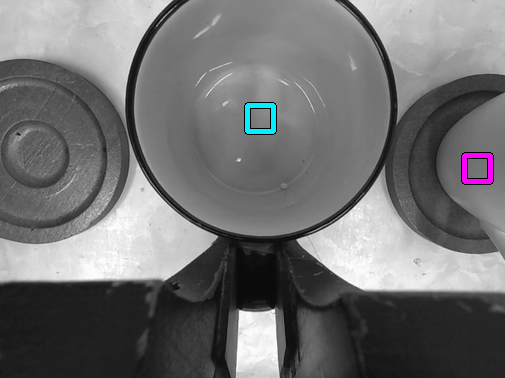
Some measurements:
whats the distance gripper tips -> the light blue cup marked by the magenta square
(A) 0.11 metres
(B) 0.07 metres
A

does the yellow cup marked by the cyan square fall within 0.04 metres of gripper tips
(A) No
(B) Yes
A

